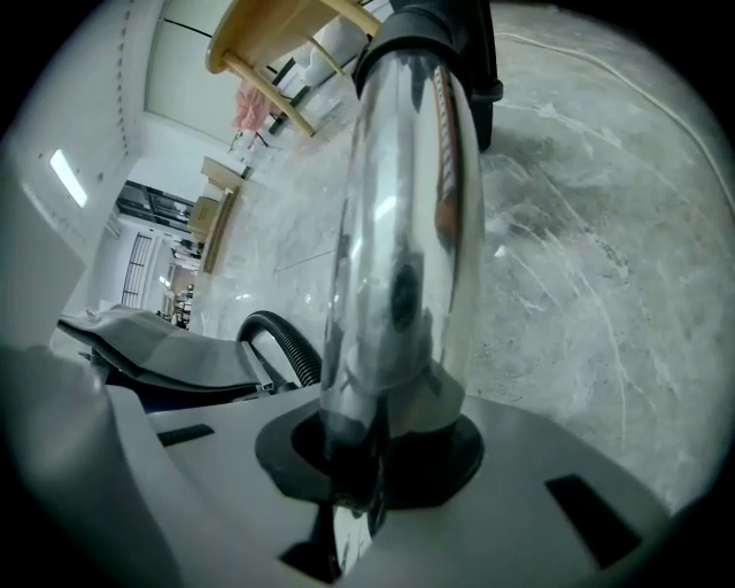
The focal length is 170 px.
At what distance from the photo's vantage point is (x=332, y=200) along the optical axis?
31.1cm

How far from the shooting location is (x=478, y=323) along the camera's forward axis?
13.8cm

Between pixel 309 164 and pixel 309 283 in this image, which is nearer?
pixel 309 283

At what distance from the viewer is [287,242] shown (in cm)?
41.1

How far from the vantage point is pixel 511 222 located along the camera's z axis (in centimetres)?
12.6

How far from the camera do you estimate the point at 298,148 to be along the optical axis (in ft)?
1.898

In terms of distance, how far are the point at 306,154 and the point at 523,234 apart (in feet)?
2.187

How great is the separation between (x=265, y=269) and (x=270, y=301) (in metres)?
0.131

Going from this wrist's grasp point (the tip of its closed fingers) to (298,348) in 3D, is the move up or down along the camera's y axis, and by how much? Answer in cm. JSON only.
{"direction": "down", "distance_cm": 3.2}

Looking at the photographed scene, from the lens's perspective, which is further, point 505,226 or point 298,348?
point 298,348

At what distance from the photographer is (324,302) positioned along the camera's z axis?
0.272 metres

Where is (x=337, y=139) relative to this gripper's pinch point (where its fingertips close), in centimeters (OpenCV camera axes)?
(-7.8, -45.9, 25.7)

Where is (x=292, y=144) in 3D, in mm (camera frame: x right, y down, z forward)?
(-395, -770, 683)

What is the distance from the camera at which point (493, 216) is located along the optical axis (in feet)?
0.451

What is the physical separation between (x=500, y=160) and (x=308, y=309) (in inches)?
13.63

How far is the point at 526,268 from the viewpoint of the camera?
4.57 inches

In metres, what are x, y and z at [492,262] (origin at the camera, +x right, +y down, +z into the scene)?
(0.110, -0.028, 0.136)

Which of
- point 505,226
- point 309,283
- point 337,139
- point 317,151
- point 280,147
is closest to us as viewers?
point 505,226

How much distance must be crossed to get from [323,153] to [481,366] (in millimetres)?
569

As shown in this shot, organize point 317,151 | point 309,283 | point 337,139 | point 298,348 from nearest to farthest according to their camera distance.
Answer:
point 298,348, point 309,283, point 337,139, point 317,151

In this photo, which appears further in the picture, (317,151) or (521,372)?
(317,151)

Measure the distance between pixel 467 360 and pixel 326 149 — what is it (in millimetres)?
554

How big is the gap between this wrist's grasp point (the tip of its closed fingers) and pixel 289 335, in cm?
21.3

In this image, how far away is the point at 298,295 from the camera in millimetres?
330

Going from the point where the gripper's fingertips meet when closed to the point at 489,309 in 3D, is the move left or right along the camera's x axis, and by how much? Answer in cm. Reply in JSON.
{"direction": "right", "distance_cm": 11.1}

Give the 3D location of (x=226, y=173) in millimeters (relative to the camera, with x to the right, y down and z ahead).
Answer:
(-2863, -2417, 2482)

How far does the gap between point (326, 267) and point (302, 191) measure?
0.296 meters
